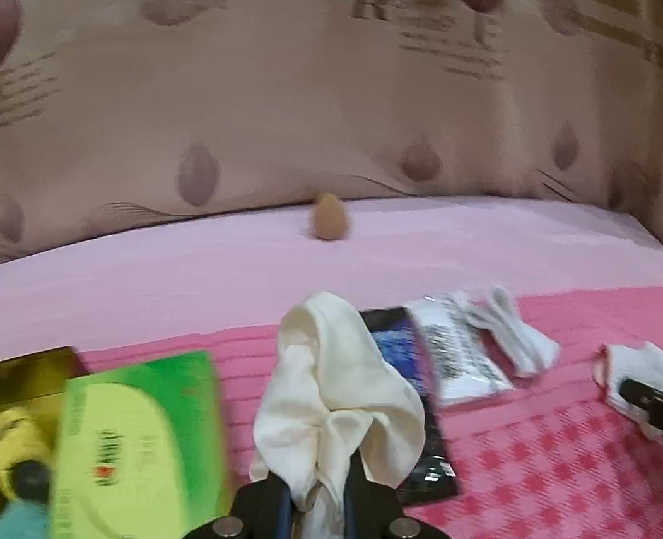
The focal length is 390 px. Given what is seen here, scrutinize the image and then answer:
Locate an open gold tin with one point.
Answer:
(5, 360)

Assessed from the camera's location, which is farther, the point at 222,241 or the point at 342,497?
the point at 222,241

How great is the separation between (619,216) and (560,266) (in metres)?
0.318

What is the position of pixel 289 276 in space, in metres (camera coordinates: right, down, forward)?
(-0.041, 0.007, 0.379)

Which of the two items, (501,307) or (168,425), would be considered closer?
(168,425)

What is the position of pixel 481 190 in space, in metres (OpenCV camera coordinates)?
(0.214, -0.121, 0.523)

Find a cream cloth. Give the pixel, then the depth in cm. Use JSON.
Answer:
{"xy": [334, 392], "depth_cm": 10.1}

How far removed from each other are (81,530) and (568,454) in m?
0.304

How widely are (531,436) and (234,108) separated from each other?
1.430 feet

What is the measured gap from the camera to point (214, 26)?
0.353m

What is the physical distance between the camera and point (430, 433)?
8.76 inches

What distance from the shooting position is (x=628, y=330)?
1.066ft

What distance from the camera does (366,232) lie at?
1.475 ft

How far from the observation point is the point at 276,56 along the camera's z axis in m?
0.389

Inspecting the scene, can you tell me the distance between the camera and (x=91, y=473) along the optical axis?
0.460 ft

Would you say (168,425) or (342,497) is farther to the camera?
(168,425)

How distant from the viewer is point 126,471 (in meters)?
0.143

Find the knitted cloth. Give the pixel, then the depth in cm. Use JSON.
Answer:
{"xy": [643, 360], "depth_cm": 25.3}

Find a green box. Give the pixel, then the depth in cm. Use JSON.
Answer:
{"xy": [132, 442], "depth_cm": 15.6}

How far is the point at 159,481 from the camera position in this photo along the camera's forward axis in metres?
0.142

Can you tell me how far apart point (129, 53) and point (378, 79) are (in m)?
0.285
